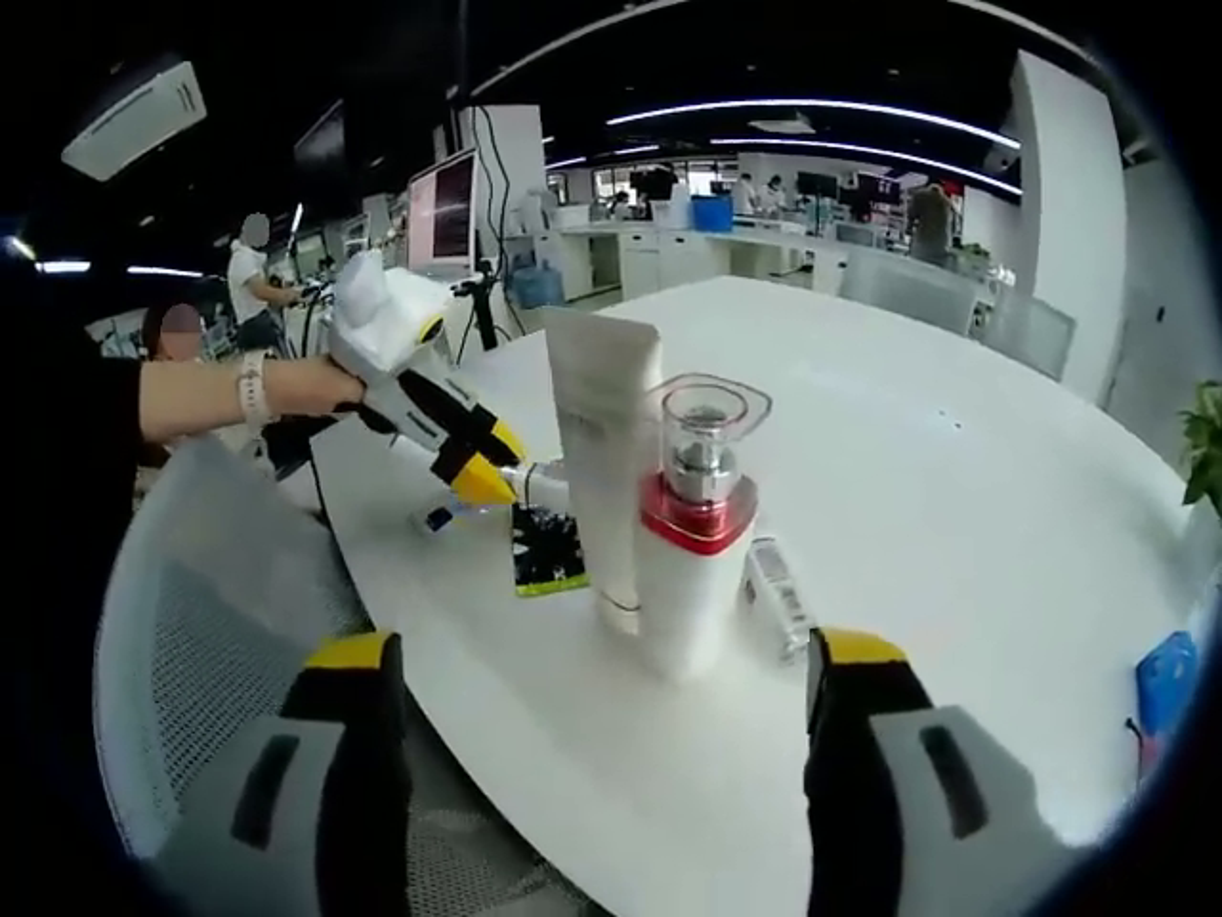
**From this photo, how wide is the small white bottle at <697, 501>?**
4.2 cm.

